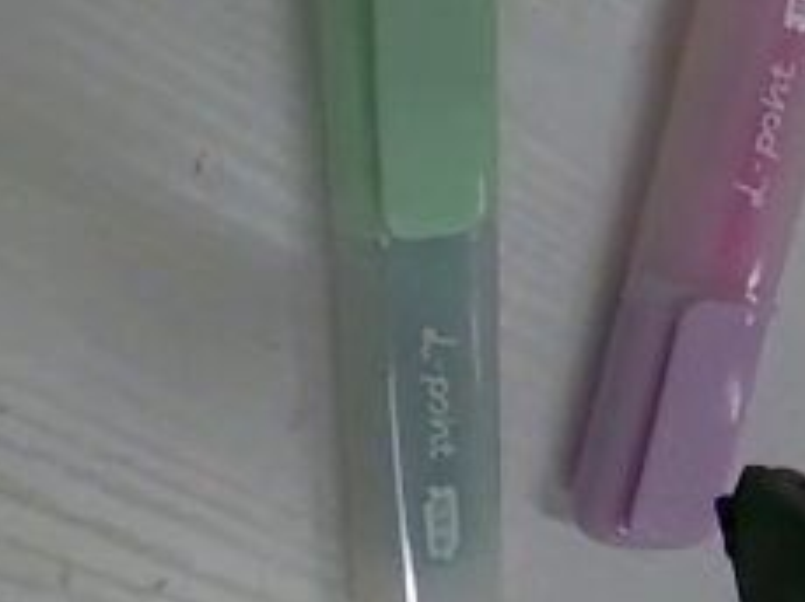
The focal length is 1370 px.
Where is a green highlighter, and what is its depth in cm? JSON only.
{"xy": [418, 309], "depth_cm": 19.8}
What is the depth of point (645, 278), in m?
0.205
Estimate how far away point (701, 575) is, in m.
0.237
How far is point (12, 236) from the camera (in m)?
0.185
